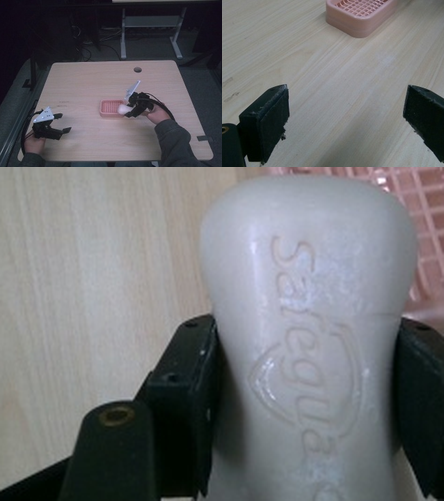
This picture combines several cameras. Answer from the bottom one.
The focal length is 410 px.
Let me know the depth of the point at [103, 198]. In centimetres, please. The depth is 19.3 cm.
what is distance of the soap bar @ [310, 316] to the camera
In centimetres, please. Estimated at 7.2 cm.
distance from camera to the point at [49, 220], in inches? Roughly 7.7 in from the viewpoint.
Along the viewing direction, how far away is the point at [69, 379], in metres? Estimated at 0.179 m.
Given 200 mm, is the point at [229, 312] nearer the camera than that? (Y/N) Y.
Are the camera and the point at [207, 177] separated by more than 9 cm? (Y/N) Y.
